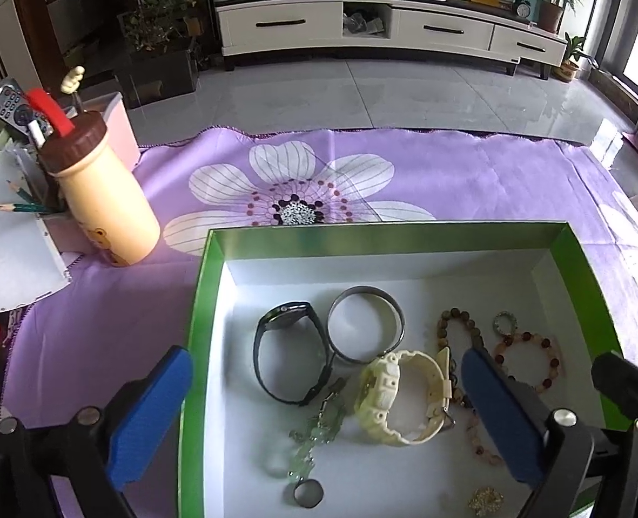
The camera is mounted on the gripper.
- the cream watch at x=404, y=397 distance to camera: 21.6 centimetres
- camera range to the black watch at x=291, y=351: 23.7 centimetres
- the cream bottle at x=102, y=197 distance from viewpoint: 22.5 centimetres
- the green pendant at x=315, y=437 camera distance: 19.5 centimetres
